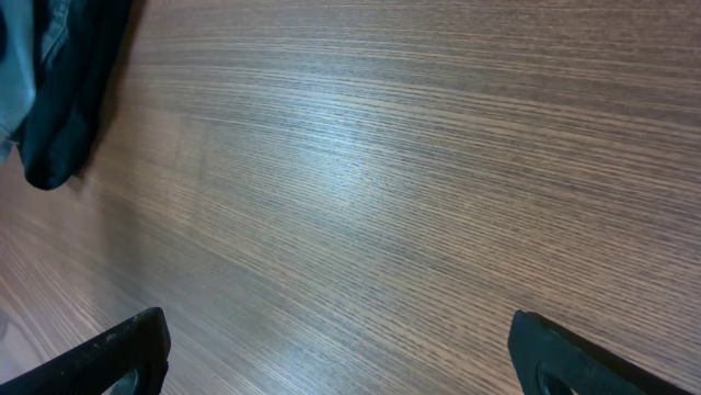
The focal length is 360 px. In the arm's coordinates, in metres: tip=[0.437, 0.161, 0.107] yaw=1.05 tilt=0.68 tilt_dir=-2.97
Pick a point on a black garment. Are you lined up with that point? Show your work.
Black garment: pixel (59, 127)
Going straight down, the gripper lands at: (443, 274)
Gap right in the image ≈ -0.390 m
Gap up in the image ≈ 0.125 m
Image right, in the arm's axes = (cos(yaw), sin(yaw)) = (cos(1.05), sin(1.05)) = (0.498, 0.867)
Image up, in the arm's axes = (-sin(yaw), cos(yaw)) = (-0.867, 0.498)
Move = gap right · image right + gap up · image up = -0.390 · (0.498, 0.867) + 0.125 · (-0.867, 0.498) = (-0.303, -0.276) m
New position = tip + move = (0.437, 0.161) + (-0.303, -0.276) = (0.134, -0.115) m
Length of the move = √((-0.303)² + (-0.276)²) = 0.410 m
Lined up (within 0.02 m)? 0.410 ≥ 0.02, so no
